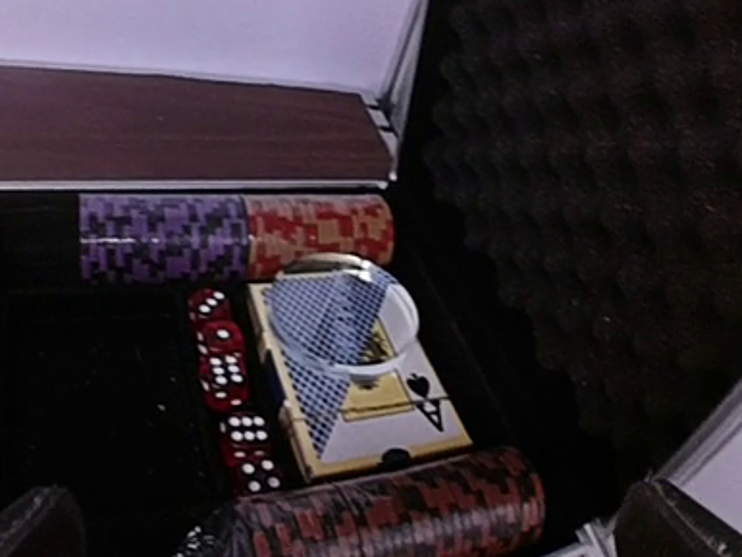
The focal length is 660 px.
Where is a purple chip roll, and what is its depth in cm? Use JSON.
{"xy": [135, 238], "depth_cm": 24.9}
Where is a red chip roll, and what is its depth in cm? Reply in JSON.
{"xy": [278, 554], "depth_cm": 16.2}
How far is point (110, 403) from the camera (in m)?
0.222
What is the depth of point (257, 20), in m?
0.457
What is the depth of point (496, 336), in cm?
25.3
